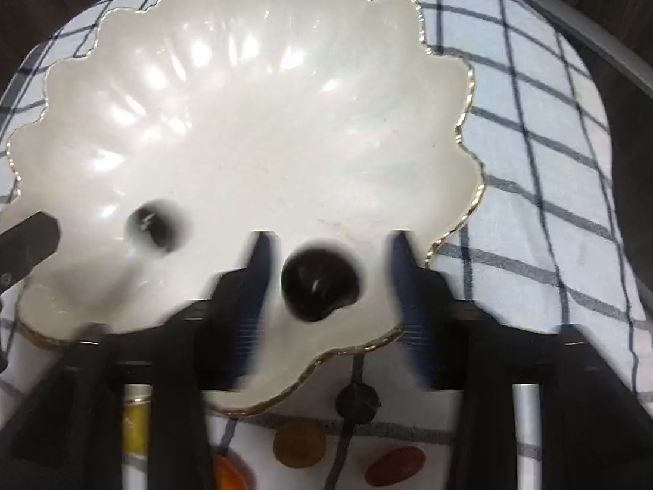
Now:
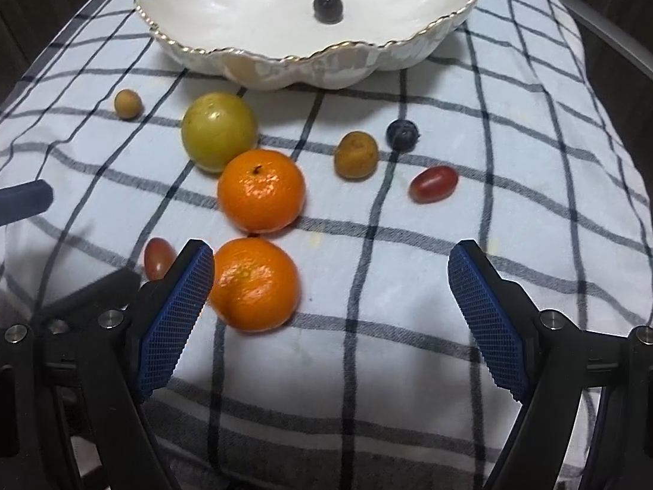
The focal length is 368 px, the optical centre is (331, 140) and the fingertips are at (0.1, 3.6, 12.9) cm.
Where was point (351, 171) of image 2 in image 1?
[296, 457]
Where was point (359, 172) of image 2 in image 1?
[306, 458]
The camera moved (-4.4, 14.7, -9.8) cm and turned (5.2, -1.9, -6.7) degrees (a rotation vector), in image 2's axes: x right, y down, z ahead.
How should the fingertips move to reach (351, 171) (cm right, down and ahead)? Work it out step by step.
In image 1: (296, 457)
Lens distortion: too large to triangulate
Depth ≈ 20.8 cm
Right of the camera = (x - centre x) * depth / focal length = (351 - 331) * 20.8 / 368 = 1.1 cm
Down from the camera = (y - centre y) * depth / focal length = (171 - 140) * 20.8 / 368 = 1.8 cm
From the fingertips = (right, down, depth) - fingertips = (1.1, 1.8, 20.8) - (0.1, 3.6, 12.9) = (1.0, -1.8, 7.9) cm
Between the fingers? no
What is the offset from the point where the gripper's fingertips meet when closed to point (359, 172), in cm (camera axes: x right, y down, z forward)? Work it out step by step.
In image 1: (306, 458)
Lens distortion: too large to triangulate
Depth ≈ 20.9 cm
Right of the camera = (x - centre x) * depth / focal length = (359 - 331) * 20.9 / 368 = 1.6 cm
Down from the camera = (y - centre y) * depth / focal length = (172 - 140) * 20.9 / 368 = 1.8 cm
From the fingertips = (right, down, depth) - fingertips = (1.6, 1.8, 20.9) - (0.1, 3.6, 12.9) = (1.5, -1.8, 8.0) cm
Between the fingers? no
